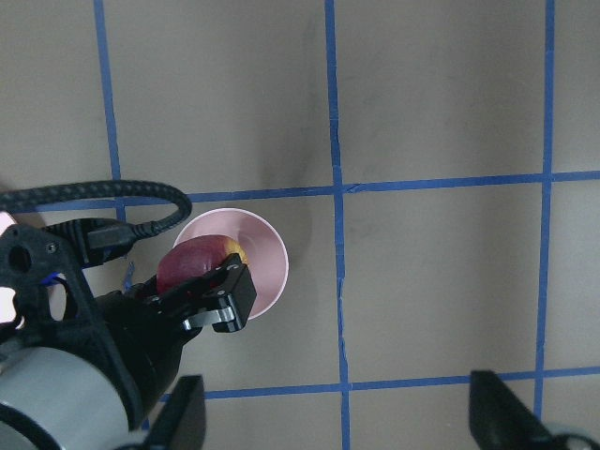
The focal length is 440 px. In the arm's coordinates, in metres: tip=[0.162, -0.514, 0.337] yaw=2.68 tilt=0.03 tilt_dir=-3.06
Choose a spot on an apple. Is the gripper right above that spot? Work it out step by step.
Apple: pixel (194, 257)
Where the gripper would land: (308, 251)
Offset right in the picture ≈ -0.095 m
Offset up in the picture ≈ 0.019 m
Picture right, in the arm's axes = (cos(yaw), sin(yaw)) = (cos(2.68), sin(2.68)) = (-0.895, 0.445)
Picture up, in the arm's axes = (-sin(yaw), cos(yaw)) = (-0.445, -0.895)
Move = offset right × picture right + offset up × picture up = -0.095 × (-0.895, 0.445) + 0.019 × (-0.445, -0.895) = (0.077, -0.059) m
Target = tip + move = (0.162, -0.514) + (0.077, -0.059) = (0.239, -0.573) m
Distance to move = √(0.077² + (-0.059)²) = 0.097 m
Lined up (within 0.02 m)? 0.097 ≥ 0.02, so no
